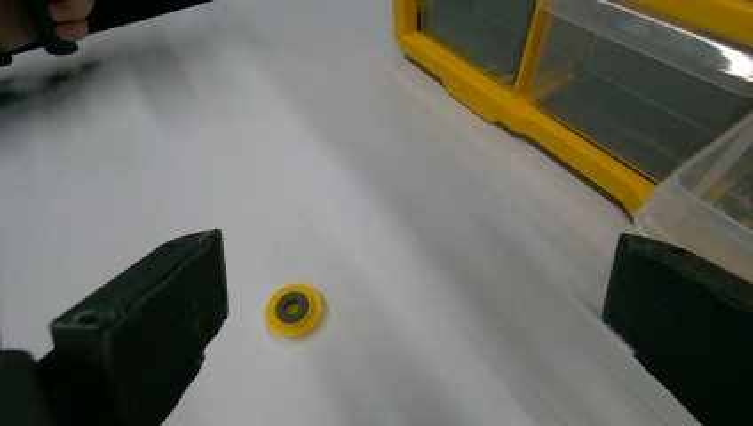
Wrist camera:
the yellow disc aperture needed (inches):
1.2
